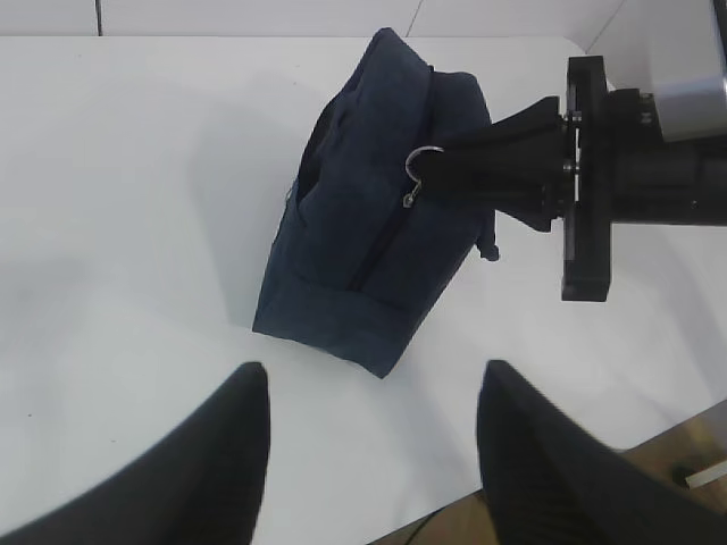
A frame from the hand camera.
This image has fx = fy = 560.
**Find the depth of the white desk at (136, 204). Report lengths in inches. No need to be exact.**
approx. 20 in

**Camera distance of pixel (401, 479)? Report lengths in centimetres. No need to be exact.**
approx. 44 cm

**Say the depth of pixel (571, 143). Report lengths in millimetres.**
approx. 279 mm

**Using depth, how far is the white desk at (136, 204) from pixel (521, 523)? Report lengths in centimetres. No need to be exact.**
approx. 48 cm

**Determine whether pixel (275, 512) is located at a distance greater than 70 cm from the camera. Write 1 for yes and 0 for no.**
0

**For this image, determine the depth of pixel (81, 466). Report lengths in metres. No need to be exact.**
approx. 0.38 m

